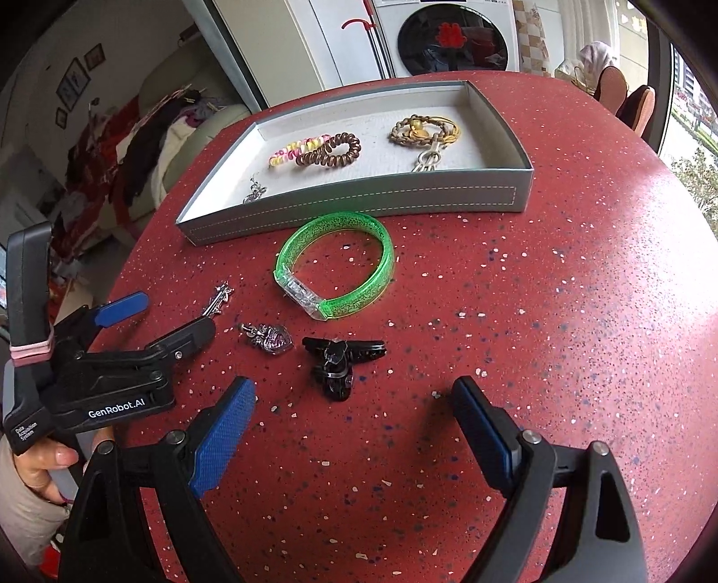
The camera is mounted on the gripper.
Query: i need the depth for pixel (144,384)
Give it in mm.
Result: 102 millimeters
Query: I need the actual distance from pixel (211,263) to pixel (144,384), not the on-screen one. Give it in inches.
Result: 5.6 inches
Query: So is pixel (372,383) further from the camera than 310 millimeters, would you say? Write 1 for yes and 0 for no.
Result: 0
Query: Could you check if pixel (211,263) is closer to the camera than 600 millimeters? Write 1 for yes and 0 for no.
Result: 1
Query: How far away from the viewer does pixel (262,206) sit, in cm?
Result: 18.4 centimeters
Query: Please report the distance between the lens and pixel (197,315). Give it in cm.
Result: 19.3 centimeters
